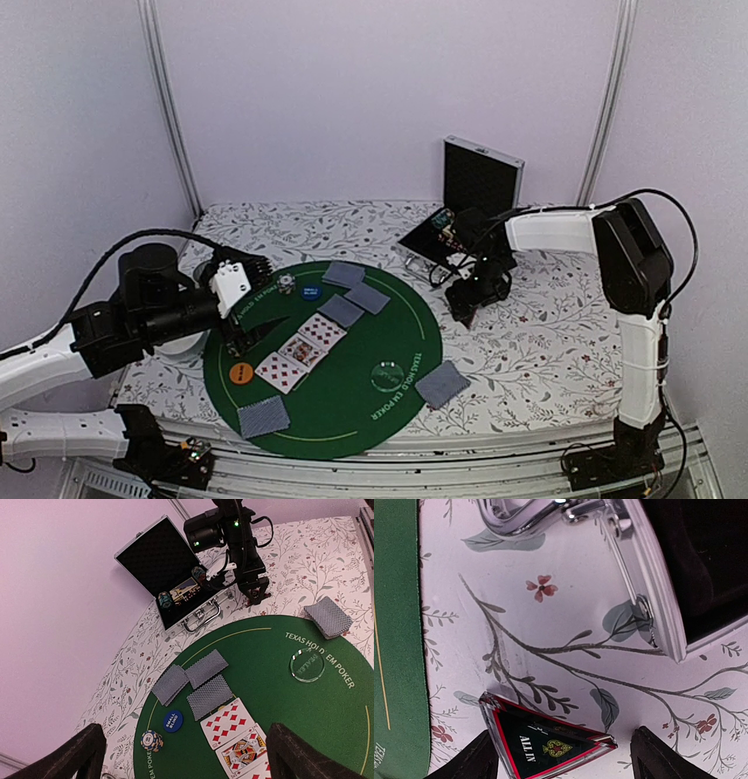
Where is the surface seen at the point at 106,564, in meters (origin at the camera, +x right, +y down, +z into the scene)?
(-0.269, -0.243, 0.610)

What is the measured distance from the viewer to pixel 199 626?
50.7 cm

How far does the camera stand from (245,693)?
0.33 m

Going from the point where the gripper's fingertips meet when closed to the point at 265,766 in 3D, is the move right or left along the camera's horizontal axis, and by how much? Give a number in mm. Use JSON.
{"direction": "right", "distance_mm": 116}

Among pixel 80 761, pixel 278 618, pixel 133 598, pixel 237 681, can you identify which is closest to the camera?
pixel 80 761

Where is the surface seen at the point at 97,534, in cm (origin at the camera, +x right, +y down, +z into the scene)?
(-29.7, -34.3, 56.9)

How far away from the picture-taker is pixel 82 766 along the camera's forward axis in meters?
0.07

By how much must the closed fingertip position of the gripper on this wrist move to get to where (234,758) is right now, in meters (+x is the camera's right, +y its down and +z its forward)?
(0.076, 0.138, 0.169)

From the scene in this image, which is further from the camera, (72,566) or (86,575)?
(86,575)

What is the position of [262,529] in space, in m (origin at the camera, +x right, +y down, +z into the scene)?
(0.291, -0.404, 0.637)

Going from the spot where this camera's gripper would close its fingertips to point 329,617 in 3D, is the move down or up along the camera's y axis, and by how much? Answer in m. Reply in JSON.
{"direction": "up", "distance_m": 0.085}

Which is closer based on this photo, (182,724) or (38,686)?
(182,724)

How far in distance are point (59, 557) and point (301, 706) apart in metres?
0.70

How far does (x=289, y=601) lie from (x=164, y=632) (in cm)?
35.5

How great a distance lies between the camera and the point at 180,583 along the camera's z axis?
65.5 cm

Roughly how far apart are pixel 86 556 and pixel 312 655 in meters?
0.66

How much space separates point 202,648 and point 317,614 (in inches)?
10.14

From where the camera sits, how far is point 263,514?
2.137 ft

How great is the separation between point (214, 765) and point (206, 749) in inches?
1.24

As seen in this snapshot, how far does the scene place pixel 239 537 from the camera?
0.33 metres

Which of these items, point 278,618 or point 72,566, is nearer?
point 278,618

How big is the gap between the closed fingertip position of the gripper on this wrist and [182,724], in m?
0.29

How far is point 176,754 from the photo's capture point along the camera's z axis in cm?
32.5

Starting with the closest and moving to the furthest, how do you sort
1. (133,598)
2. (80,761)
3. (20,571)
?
(80,761) < (20,571) < (133,598)

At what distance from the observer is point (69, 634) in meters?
0.55

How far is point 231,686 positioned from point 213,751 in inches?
4.83

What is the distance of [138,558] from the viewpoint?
56.6 cm
